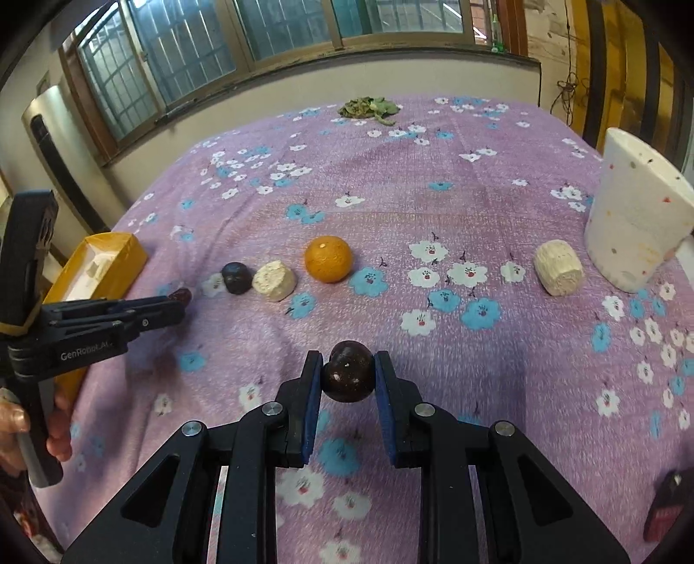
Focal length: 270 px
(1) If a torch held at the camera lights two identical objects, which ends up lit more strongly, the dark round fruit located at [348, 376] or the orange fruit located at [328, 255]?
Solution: the dark round fruit
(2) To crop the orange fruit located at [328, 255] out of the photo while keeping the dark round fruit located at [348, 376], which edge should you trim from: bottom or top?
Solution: top
